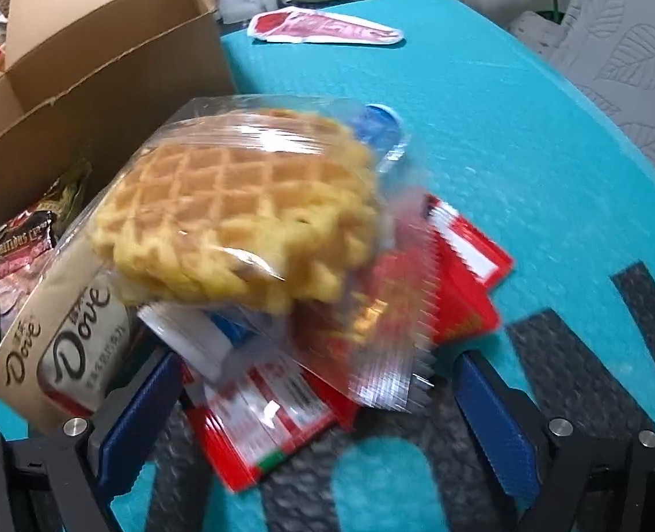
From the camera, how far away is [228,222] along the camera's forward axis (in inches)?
3.19

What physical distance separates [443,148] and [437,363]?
0.12m

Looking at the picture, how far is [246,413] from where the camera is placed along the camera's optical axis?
109 millimetres

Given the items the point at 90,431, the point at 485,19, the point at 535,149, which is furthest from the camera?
the point at 485,19

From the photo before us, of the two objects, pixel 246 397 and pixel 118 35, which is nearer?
pixel 246 397

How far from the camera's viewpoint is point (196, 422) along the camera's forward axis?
11.2cm

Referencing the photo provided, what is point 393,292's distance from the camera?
0.10m

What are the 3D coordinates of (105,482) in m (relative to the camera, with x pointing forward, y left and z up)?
(0.054, 0.047, -0.047)

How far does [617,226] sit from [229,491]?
0.20 metres

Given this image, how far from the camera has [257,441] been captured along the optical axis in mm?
104

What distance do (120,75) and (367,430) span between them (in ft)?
0.60

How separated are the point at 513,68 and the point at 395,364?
0.24m

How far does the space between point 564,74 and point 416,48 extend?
34.3cm

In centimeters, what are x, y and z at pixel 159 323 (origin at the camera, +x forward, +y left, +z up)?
(9.8, 5.1, -1.8)

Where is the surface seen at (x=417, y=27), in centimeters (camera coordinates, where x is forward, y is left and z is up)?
(25.7, -8.2, 21.1)

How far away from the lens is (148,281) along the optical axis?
81mm

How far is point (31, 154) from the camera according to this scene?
132mm

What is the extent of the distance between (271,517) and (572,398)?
113 millimetres

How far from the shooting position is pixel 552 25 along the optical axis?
3.387 feet

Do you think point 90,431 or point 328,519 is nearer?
point 90,431

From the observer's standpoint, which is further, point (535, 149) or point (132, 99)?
point (535, 149)

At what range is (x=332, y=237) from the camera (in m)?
0.09

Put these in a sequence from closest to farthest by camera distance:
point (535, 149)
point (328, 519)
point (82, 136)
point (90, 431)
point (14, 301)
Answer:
point (90, 431) < point (328, 519) < point (14, 301) < point (82, 136) < point (535, 149)
